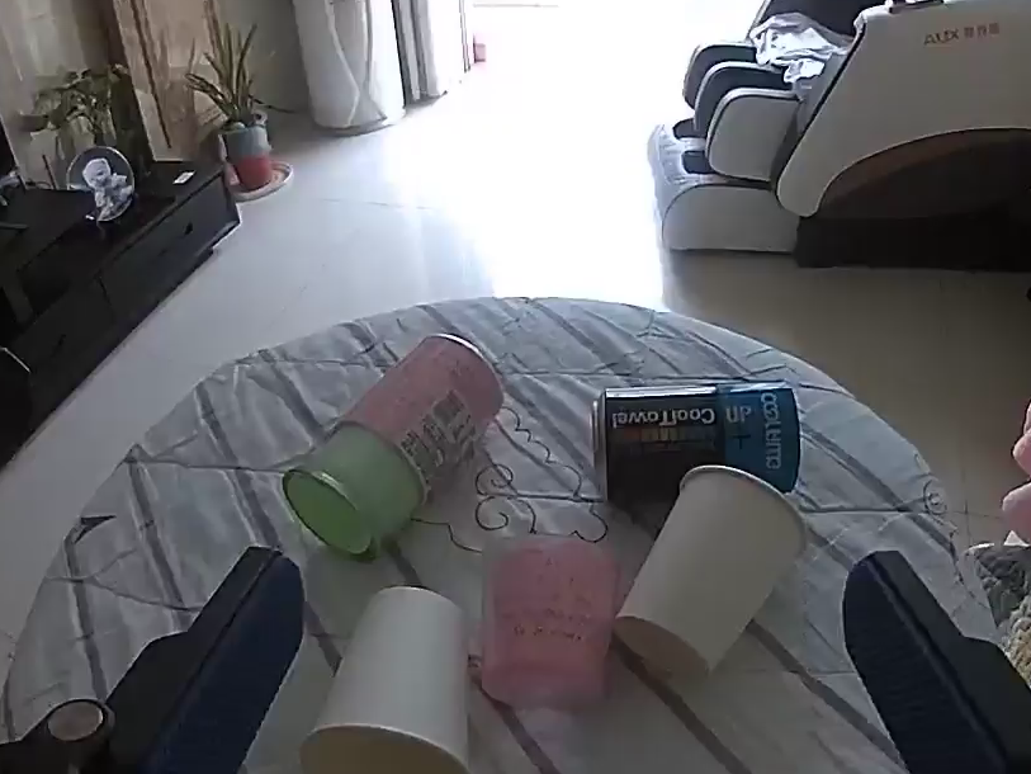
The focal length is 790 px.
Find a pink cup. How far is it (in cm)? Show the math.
Location: (552, 593)
Edge pixels: (484, 619), (610, 626)
Apparent size = √((610 - 484)² + (626 - 619)²) = 126 px
Actual size ≈ 5.6 cm
Distance = focal length · actual size / apparent size = 790 · 5.6 / 126 = 35.1 cm
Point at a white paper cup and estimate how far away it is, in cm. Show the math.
Location: (734, 536)
Edge pixels: (667, 673), (759, 479)
Apparent size = √((759 - 667)² + (673 - 479)²) = 215 px
Actual size ≈ 10.0 cm
Distance = focal length · actual size / apparent size = 790 · 10.0 / 215 = 36.7 cm
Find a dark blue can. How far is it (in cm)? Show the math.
Location: (649, 438)
Edge pixels: (595, 448), (799, 435)
Apparent size = √((799 - 595)² + (448 - 435)²) = 204 px
Actual size ≈ 10.8 cm
Distance = focal length · actual size / apparent size = 790 · 10.8 / 204 = 41.8 cm
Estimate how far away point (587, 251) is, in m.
1.920
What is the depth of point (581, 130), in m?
2.518
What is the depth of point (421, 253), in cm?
194.1
